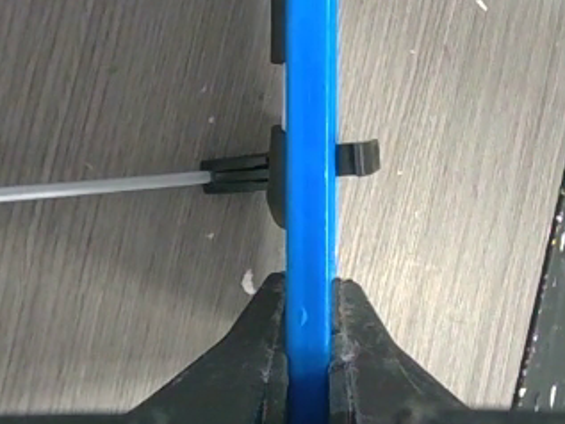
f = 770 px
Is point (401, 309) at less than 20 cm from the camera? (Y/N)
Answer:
N.
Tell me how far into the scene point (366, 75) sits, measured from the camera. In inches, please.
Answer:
13.4 in.
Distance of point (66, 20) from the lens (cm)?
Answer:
26.2 cm.
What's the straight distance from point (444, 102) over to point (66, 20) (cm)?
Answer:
18.7 cm.
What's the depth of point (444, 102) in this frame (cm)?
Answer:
37.1 cm.
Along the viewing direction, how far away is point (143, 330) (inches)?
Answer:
11.4 in.
